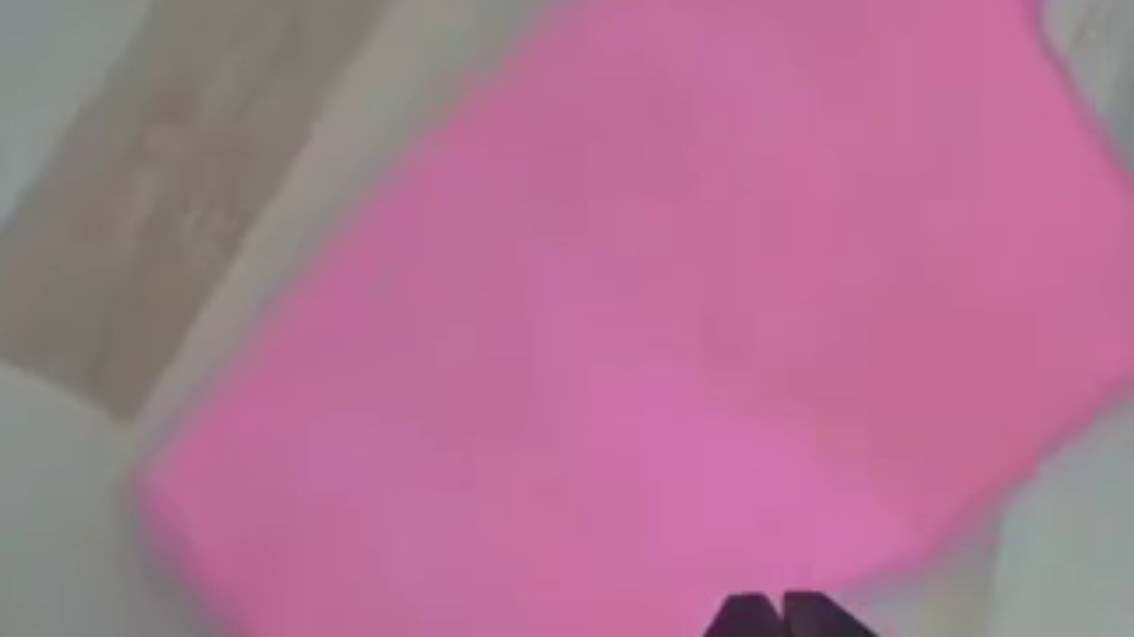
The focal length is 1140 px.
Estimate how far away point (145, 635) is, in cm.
24.8
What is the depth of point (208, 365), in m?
0.262
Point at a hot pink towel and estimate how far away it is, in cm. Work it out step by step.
Location: (757, 278)
Edge pixels: (490, 82), (883, 570)
Size in the image = √((883 - 490)² + (570 - 82)²) = 627 px
True size ≈ 16.4 cm
Distance from the camera = focal length × true size / size in the image = 1140 × 16.4 / 627 = 29.8 cm
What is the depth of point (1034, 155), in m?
0.342
